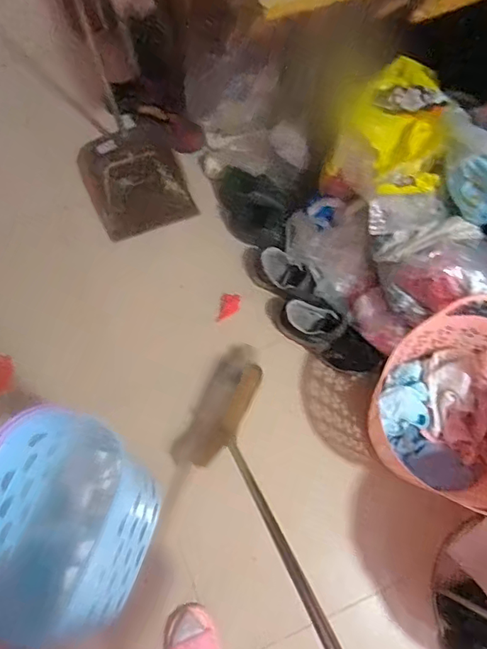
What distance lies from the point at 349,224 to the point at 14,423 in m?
0.82

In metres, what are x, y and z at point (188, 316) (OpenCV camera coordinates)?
(-0.166, -0.026, 1.457)

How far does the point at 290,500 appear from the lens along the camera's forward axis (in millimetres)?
1203

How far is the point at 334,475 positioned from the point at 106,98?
48.04 inches

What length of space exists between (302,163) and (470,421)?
686mm

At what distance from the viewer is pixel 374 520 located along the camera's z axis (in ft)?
3.79

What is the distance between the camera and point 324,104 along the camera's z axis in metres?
1.04

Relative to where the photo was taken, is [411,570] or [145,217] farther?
[145,217]

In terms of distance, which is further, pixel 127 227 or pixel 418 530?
pixel 127 227

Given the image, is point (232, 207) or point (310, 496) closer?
point (310, 496)

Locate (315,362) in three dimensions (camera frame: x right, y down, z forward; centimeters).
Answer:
(18.0, 9.5, 121.0)

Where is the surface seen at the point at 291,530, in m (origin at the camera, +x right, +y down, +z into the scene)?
(0.115, 0.498, 1.169)

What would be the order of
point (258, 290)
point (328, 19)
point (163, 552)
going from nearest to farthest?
1. point (328, 19)
2. point (163, 552)
3. point (258, 290)

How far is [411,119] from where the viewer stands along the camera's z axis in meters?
0.95

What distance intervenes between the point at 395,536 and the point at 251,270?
2.466 ft

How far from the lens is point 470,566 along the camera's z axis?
1059 millimetres

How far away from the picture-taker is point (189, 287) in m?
1.43

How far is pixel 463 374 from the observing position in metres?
1.00

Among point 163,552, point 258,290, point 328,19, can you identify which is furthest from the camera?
point 258,290

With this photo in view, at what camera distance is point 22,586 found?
58.5 centimetres

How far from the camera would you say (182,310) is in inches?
57.23

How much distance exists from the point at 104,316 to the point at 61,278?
0.21 meters

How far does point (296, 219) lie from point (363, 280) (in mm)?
227
